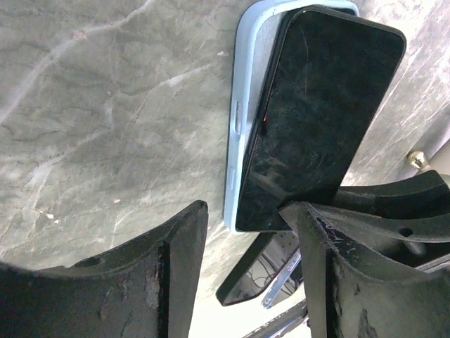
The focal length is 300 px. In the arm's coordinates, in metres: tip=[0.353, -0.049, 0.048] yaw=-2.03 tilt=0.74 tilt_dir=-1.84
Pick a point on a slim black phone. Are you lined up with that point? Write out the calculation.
Slim black phone: pixel (338, 52)
Spot straight below the gripper: (206, 164)
Offset right in the image ≈ 0.066 m
Offset up in the image ≈ 0.055 m
Image right, in the arm's axes = (cos(yaw), sin(yaw)) = (cos(-2.03), sin(-2.03)) = (-0.443, -0.896)
Image up, in the arm's axes = (-sin(yaw), cos(yaw)) = (0.896, -0.443)
Move = offset right × image right + offset up × image up = 0.066 × (-0.443, -0.896) + 0.055 × (0.896, -0.443) = (0.020, -0.084) m
New position = tip + move = (0.353, -0.049) + (0.020, -0.084) = (0.373, -0.133) m
Length of the move = √(0.020² + (-0.084)²) = 0.086 m
Lined up (within 0.02 m)? 0.086 ≥ 0.02, so no
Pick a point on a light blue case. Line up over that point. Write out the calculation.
Light blue case: pixel (261, 17)
Spot straight below the gripper: (206, 164)
Offset right in the image ≈ 0.030 m
Offset up in the image ≈ 0.075 m
Image right, in the arm's axes = (cos(yaw), sin(yaw)) = (cos(-2.03), sin(-2.03)) = (-0.443, -0.896)
Image up, in the arm's axes = (-sin(yaw), cos(yaw)) = (0.896, -0.443)
Move = offset right × image right + offset up × image up = 0.030 × (-0.443, -0.896) + 0.075 × (0.896, -0.443) = (0.054, -0.060) m
New position = tip + move = (0.353, -0.049) + (0.054, -0.060) = (0.407, -0.109) m
Length of the move = √(0.054² + (-0.060)²) = 0.081 m
Lined up before moving (within 0.02 m)? 0.081 ≥ 0.02, so no
